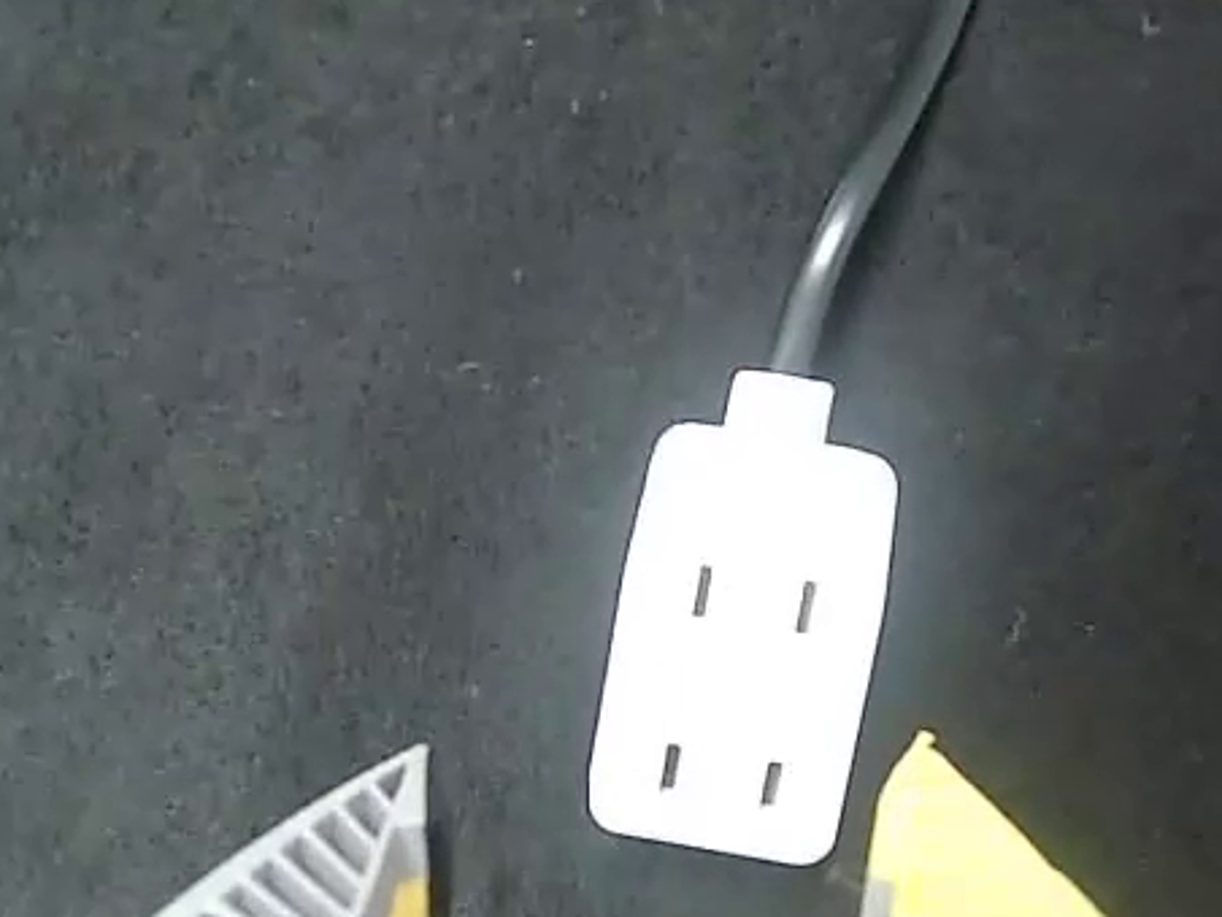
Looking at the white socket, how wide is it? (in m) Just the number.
0.030
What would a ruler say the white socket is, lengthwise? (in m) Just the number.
0.056
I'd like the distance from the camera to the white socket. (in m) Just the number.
0.139
